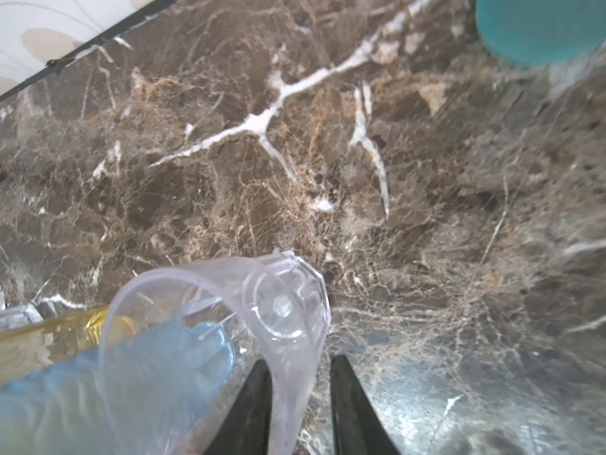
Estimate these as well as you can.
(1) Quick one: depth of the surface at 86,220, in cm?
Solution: 23.5 centimeters
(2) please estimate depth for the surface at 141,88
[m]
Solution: 0.200 meters
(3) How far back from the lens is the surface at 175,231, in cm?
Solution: 20.0 centimeters
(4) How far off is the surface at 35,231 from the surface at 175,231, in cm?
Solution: 19.0 centimeters
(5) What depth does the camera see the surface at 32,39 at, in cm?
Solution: 23.8 centimeters
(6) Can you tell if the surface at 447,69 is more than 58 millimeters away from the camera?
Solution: yes
